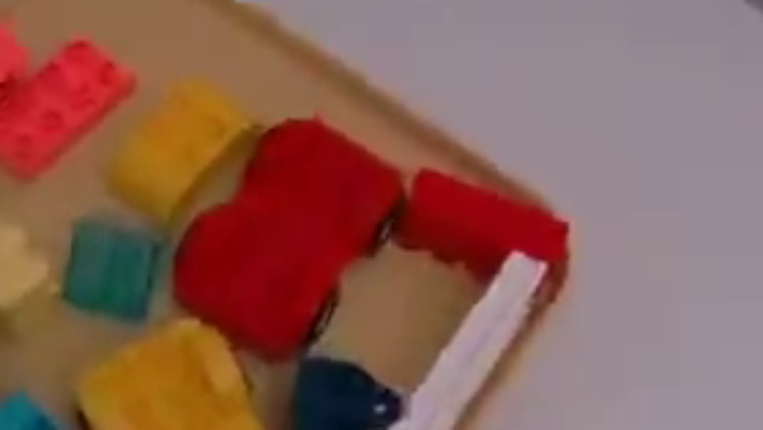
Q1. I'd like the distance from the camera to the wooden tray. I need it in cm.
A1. about 43.2 centimeters

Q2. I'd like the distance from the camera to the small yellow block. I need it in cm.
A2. about 42.7 centimeters

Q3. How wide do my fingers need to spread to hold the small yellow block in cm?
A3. about 3.6 centimeters

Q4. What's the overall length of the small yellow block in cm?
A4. about 6.1 centimeters

